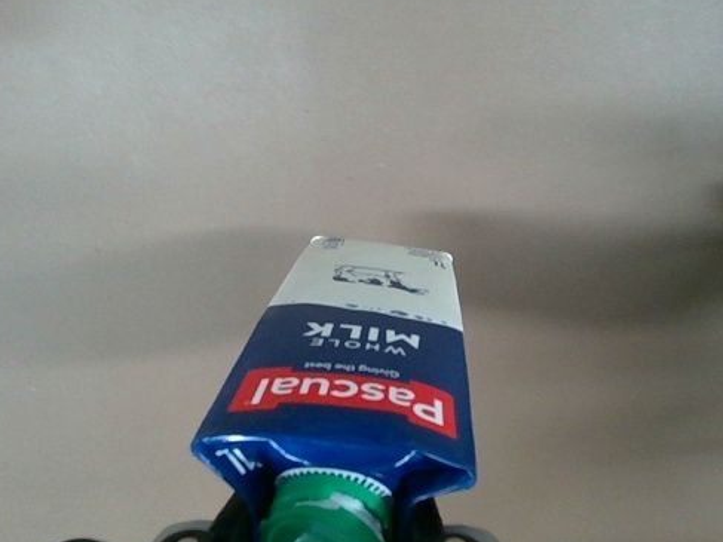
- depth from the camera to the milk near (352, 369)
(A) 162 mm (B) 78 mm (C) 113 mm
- A
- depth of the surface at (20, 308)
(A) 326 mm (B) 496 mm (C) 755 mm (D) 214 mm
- B
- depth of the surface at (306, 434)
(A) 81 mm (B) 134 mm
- B
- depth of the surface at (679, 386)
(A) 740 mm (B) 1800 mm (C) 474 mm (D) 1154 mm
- C
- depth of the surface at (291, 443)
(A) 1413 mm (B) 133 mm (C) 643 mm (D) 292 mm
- B
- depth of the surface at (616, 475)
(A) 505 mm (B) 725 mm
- A
